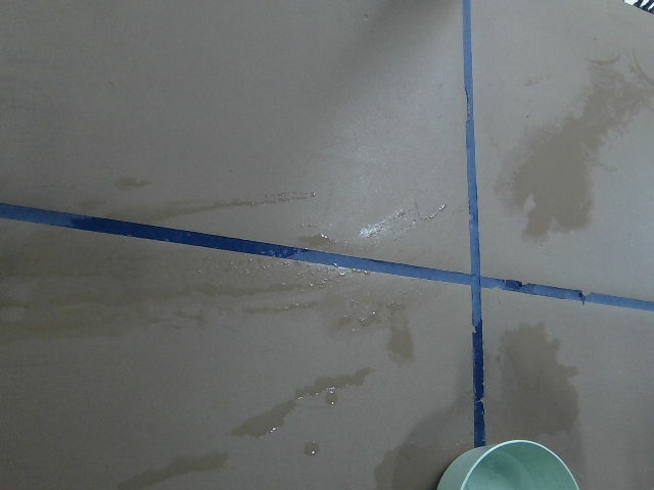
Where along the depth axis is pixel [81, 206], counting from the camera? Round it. Around 32cm
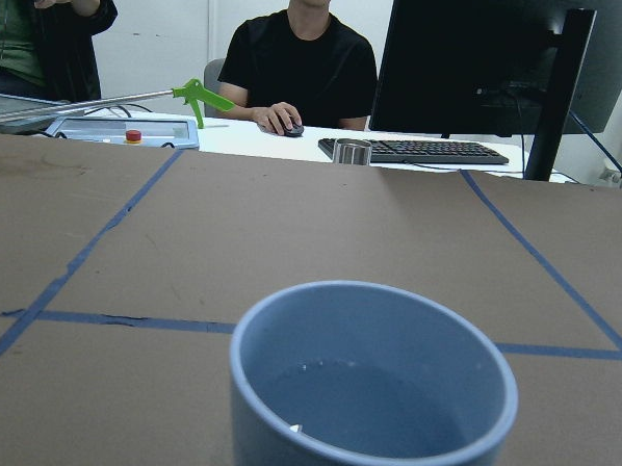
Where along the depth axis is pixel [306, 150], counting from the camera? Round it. Around 110cm
